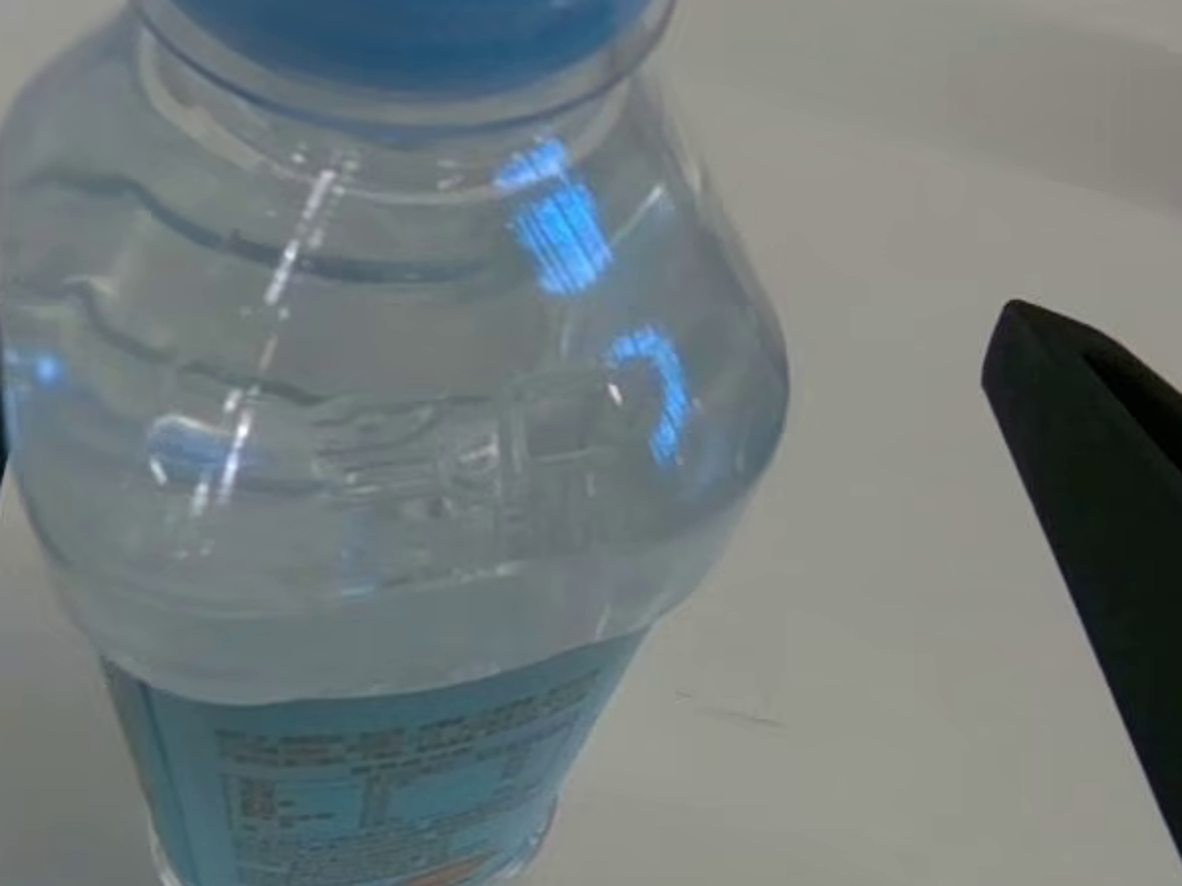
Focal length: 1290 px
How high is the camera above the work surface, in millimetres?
200
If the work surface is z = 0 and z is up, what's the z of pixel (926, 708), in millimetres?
0
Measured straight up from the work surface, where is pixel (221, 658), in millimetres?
112
